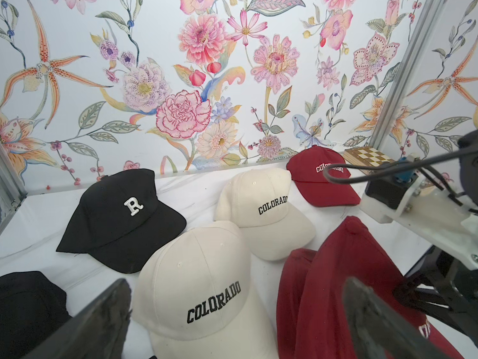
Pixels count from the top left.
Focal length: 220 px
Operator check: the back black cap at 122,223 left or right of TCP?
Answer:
The back black cap at 122,223? left.
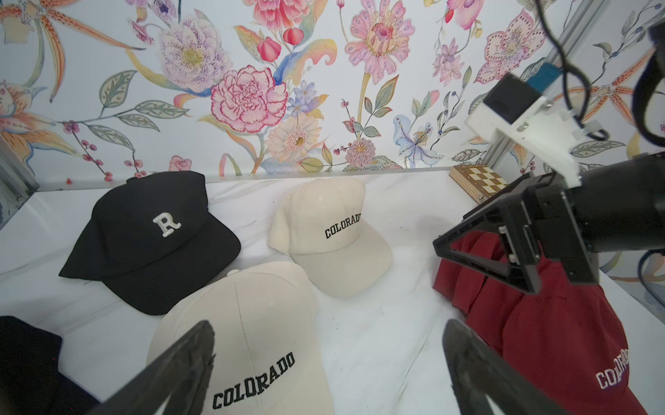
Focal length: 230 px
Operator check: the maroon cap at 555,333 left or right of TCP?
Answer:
The maroon cap at 555,333? right.
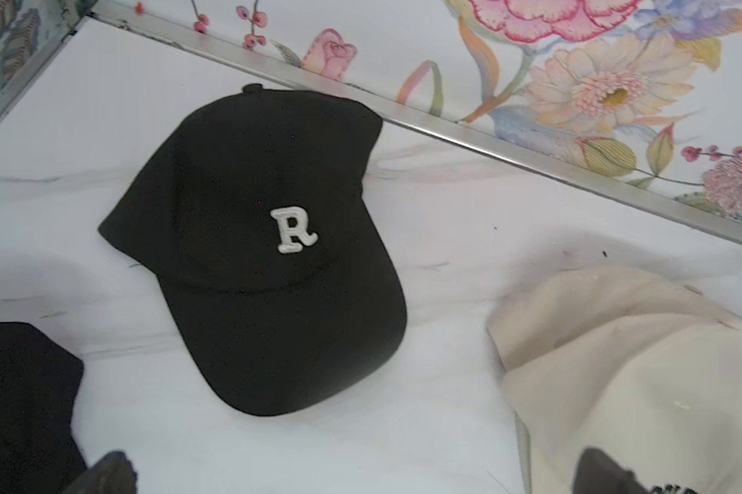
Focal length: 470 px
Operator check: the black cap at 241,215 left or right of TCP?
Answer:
The black cap at 241,215? left.
